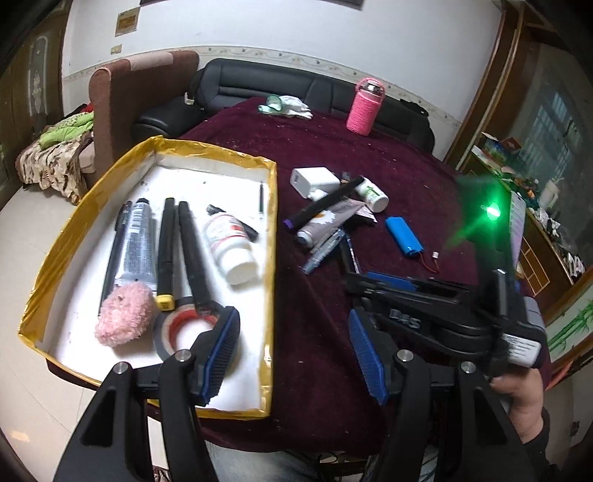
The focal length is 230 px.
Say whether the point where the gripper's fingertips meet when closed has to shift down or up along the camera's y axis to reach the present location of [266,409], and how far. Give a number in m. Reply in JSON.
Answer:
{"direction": "down", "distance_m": 0.057}

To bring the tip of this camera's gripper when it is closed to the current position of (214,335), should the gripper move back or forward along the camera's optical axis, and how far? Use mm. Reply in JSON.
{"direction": "back", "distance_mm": 42}

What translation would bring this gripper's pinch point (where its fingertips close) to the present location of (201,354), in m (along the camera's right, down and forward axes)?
(-0.035, 0.005, -0.055)

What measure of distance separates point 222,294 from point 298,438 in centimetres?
12.9

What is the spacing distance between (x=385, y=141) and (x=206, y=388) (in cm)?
79.6

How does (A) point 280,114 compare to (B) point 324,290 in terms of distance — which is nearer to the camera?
(B) point 324,290

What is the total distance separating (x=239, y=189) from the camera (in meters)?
0.29

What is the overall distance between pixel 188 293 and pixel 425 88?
2.10 m

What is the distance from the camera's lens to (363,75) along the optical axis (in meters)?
1.32

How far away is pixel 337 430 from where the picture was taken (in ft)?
0.43

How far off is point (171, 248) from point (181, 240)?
1.7 centimetres

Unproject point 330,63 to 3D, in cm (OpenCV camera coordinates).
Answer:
(27.2, -141.1, 128.4)

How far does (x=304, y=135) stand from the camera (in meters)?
0.50

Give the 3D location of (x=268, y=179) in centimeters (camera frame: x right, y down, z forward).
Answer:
(-3.6, -9.7, 30.2)

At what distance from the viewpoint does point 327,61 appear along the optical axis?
1.27 m

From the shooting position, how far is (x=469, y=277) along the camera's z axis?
0.30m

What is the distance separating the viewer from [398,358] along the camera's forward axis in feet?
0.24

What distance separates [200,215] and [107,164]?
52.38 inches

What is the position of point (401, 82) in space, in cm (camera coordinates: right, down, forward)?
(85.2, -133.2, 130.0)

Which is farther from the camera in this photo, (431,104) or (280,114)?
(431,104)

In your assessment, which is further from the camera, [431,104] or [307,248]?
[431,104]

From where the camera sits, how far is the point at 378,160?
51.5cm

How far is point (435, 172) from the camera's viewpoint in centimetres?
61.3

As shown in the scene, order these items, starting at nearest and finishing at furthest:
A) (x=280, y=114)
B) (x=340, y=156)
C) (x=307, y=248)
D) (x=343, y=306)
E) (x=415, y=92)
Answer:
(x=343, y=306) < (x=307, y=248) < (x=340, y=156) < (x=280, y=114) < (x=415, y=92)

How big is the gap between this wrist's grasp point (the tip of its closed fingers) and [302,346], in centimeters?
6.0

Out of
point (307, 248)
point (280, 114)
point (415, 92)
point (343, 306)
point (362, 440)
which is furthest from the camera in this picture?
point (415, 92)

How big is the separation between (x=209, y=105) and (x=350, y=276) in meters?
1.62
